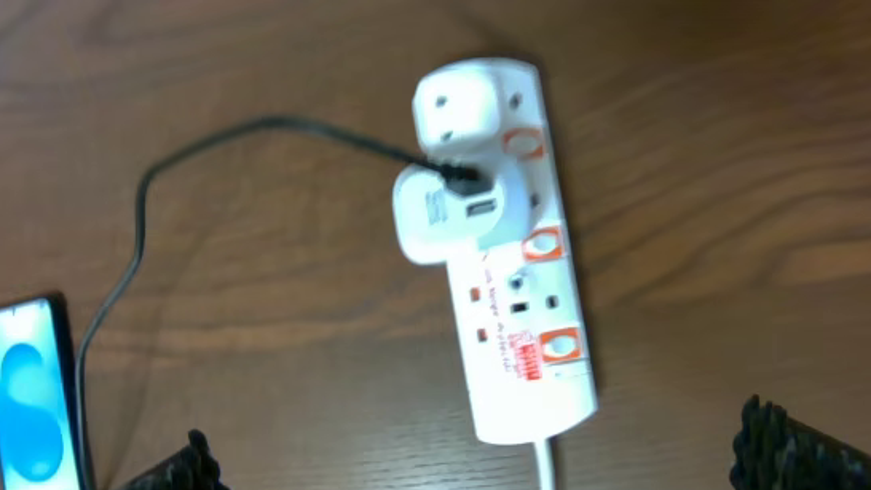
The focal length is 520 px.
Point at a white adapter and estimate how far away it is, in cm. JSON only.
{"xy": [492, 232], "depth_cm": 24.5}
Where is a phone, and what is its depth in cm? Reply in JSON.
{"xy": [24, 329], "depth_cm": 37.6}
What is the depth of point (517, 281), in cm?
27.3
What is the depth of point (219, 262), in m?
0.347
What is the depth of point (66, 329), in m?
0.375
